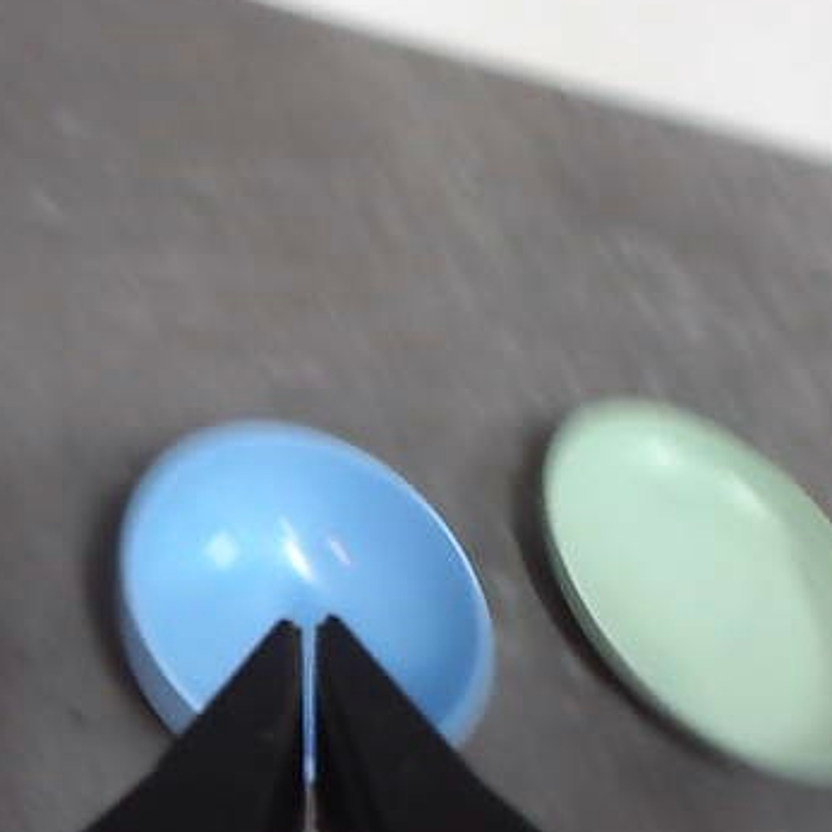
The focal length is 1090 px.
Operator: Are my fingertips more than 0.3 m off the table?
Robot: no
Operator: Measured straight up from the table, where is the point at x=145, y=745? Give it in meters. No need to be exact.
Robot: 0.00
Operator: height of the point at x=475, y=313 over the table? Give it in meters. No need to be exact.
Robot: 0.00
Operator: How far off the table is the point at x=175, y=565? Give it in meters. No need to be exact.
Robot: 0.02
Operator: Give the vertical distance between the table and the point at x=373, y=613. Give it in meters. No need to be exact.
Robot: 0.02
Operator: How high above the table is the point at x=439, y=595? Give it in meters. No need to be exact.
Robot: 0.04
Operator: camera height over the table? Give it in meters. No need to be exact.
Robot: 0.34
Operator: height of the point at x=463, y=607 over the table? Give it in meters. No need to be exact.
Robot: 0.05
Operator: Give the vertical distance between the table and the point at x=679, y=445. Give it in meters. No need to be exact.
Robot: 0.02
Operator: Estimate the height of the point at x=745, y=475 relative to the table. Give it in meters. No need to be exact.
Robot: 0.02
